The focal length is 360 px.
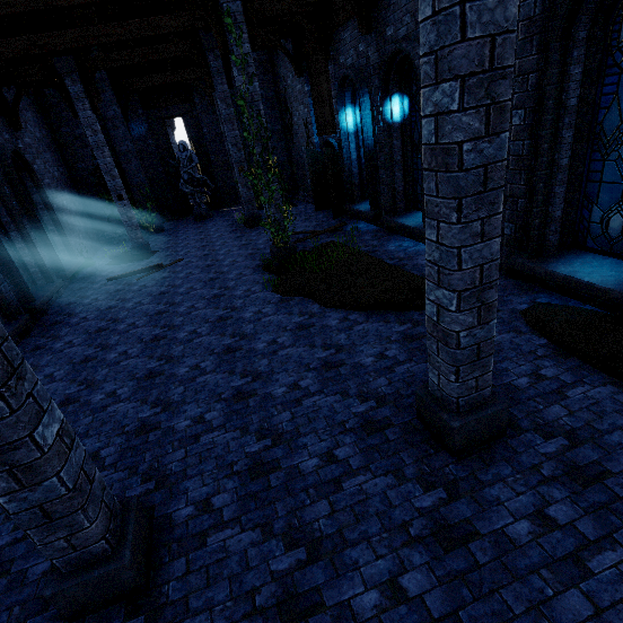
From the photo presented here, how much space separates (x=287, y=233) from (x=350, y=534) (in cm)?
844

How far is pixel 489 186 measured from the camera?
2930mm

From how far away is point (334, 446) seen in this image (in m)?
4.42

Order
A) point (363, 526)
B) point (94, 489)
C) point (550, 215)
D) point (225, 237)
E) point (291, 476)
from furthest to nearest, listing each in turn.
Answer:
1. point (225, 237)
2. point (550, 215)
3. point (291, 476)
4. point (363, 526)
5. point (94, 489)

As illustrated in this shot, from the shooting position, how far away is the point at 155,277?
12.1 metres

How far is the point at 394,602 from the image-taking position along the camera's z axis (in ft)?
9.57

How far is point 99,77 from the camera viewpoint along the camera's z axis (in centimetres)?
1590

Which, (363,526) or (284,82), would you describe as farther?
(284,82)

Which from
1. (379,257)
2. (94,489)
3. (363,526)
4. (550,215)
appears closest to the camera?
(94,489)

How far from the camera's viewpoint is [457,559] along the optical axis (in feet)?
10.3

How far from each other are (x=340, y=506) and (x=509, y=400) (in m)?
2.54

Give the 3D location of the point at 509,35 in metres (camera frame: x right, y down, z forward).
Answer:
(1.32, -1.85, 2.51)

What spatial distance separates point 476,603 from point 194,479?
3099 millimetres

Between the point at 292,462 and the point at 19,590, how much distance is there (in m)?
2.97

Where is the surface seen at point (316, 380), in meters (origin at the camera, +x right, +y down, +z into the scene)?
(0.07, 1.08, 5.62)

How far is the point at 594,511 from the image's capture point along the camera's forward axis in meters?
3.30

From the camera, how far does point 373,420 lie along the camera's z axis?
4701mm

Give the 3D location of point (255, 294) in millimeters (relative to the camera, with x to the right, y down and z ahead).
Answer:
(-1449, -443, 9191)

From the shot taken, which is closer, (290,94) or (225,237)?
(225,237)

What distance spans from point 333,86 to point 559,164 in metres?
9.08

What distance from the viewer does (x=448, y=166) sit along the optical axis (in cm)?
286

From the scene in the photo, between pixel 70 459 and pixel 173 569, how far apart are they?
1543 mm
